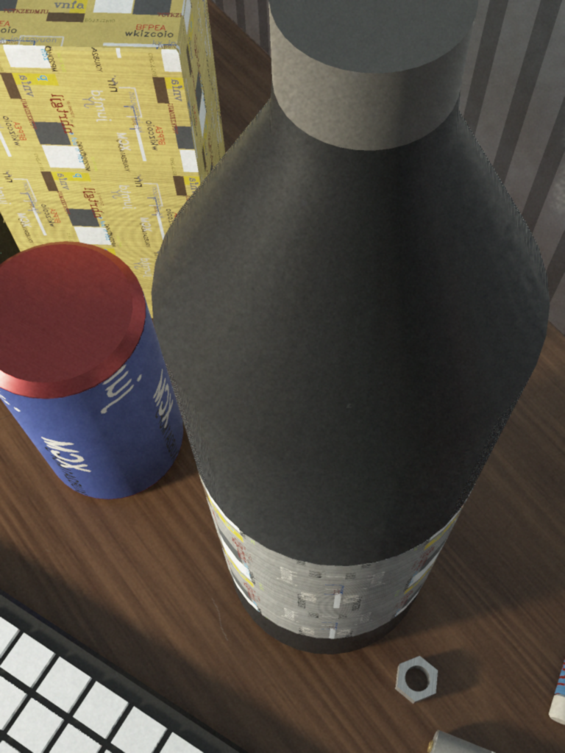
1. Depth to the nut @ (429, 673), please.
37.7 cm
2. Depth to the bottle @ (348, 318), please.
15.9 cm
3. Depth to the can @ (86, 369), please.
31.6 cm
4. Depth to the point at (452, 710), please.
37.9 cm
5. Depth to the point at (298, 323), please.
16.3 cm
6. Depth to the point at (410, 232), please.
15.1 cm
7. How far does the camera sit from the point at (216, 140)?
40.6 cm
8. How far off is the point at (193, 703) from whoever took this picture?
38.2 cm
